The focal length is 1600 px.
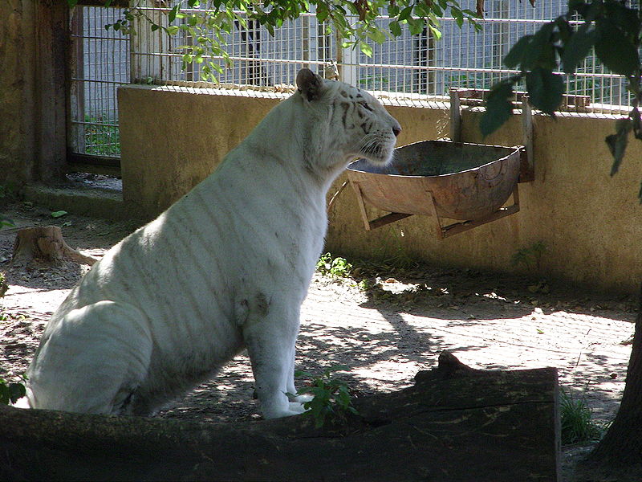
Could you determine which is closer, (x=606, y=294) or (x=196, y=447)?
(x=196, y=447)

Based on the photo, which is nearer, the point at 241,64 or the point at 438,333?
the point at 438,333

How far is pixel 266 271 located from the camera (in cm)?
734

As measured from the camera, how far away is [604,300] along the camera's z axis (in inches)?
557

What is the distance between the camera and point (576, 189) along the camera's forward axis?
14273 mm

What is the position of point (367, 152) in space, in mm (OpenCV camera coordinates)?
(236, -445, 8047)

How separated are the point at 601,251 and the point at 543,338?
2.28 m

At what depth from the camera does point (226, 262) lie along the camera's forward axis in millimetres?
7387

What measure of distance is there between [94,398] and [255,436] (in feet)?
5.16

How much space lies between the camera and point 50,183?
21.8 m

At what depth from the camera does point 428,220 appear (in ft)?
53.2

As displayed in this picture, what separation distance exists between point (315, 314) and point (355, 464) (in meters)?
8.58

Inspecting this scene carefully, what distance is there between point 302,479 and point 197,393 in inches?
187

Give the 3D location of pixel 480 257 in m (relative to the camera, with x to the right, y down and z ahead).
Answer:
(1.56, 0.16, 15.68)

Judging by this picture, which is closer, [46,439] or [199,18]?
[46,439]

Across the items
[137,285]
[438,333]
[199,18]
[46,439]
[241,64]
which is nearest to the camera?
[46,439]

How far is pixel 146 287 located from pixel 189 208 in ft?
1.87

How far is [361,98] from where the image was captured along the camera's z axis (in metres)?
8.01

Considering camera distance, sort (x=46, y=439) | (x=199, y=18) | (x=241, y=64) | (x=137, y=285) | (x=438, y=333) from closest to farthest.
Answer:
(x=46, y=439) < (x=137, y=285) < (x=438, y=333) < (x=199, y=18) < (x=241, y=64)

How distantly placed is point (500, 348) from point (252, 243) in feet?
15.2

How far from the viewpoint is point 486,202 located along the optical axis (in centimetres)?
1336

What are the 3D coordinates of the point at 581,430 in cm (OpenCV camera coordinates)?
(128, 93, 785)

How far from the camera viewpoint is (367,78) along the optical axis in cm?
1700
